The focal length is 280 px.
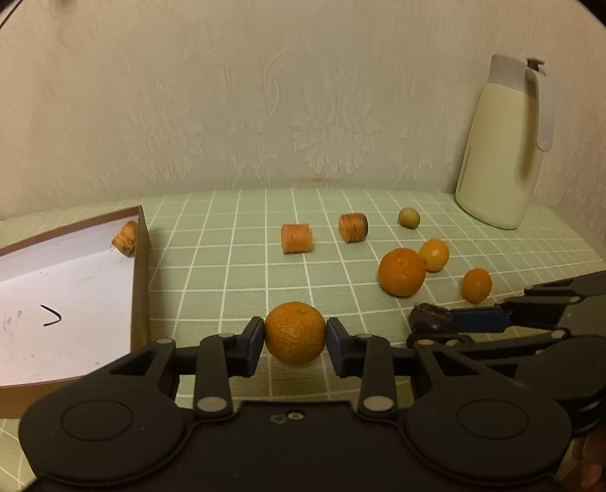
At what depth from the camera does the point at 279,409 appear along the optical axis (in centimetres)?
6.0

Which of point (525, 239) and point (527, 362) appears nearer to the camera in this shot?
point (527, 362)

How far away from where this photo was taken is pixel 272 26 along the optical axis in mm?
293

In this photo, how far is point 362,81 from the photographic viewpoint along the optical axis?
354 millimetres

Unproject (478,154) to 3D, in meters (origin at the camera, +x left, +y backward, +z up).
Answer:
(-0.272, -0.341, 0.153)

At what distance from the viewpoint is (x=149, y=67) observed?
301 mm

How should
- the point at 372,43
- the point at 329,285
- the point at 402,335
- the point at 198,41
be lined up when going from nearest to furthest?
1. the point at 402,335
2. the point at 329,285
3. the point at 198,41
4. the point at 372,43

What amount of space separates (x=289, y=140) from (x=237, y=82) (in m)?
0.120

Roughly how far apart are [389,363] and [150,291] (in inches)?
9.05

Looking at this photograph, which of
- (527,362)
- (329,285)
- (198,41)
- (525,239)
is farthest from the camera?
(525,239)

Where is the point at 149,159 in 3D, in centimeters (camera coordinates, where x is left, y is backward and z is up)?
(23.6, -38.7, 15.4)

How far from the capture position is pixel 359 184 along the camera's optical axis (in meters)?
0.456

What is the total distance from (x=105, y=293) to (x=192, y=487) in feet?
0.842

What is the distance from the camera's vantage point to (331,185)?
0.452m

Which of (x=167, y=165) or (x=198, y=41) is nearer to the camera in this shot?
(x=198, y=41)

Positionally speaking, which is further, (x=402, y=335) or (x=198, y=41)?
(x=198, y=41)

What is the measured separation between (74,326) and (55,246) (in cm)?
12.8

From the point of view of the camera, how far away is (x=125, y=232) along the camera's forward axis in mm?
260

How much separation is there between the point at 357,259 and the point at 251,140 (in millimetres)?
246

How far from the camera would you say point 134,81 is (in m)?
0.308

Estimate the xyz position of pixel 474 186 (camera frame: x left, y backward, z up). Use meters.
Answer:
(-0.272, -0.365, 0.109)

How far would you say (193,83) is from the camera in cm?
33.0

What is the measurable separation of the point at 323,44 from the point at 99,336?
439 millimetres
